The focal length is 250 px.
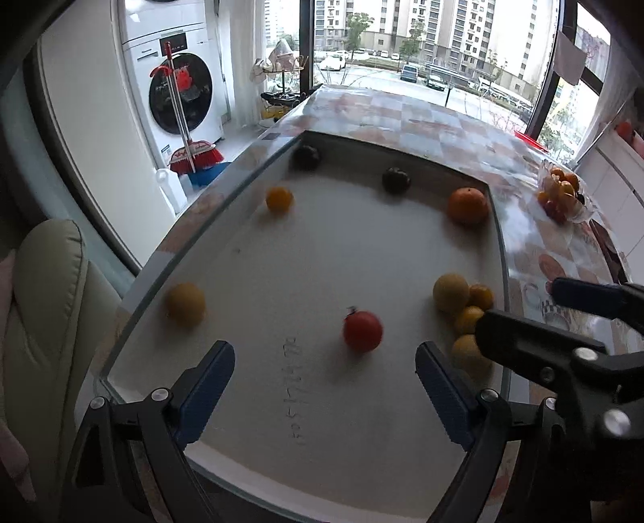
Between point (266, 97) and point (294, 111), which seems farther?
point (266, 97)

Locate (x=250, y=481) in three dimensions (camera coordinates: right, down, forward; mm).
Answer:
(-38, 105, 90)

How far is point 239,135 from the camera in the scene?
145.9 centimetres

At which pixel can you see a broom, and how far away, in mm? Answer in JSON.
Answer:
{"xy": [192, 153], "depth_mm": 975}

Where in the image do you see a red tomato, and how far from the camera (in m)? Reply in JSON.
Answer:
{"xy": [362, 330], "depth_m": 0.128}

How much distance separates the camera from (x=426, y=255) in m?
0.187

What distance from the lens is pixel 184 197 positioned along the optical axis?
1.022 meters

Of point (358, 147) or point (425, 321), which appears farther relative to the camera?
point (358, 147)

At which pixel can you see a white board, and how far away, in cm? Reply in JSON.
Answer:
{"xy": [322, 258], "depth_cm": 18.0}

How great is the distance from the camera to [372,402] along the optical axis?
12.4 cm

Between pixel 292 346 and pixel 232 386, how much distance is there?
1.69 inches

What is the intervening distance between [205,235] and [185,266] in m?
0.026

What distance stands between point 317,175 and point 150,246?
889 mm

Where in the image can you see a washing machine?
(180, 81)

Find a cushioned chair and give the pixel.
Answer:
(44, 314)

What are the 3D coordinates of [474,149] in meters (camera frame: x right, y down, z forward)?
(0.255, -0.214, 0.327)

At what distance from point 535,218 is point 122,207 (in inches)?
41.07

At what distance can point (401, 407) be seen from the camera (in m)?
0.122

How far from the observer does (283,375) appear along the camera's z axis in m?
0.131

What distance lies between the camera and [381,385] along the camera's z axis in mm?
130

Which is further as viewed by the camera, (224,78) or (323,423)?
(224,78)

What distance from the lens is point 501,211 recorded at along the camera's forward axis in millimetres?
234
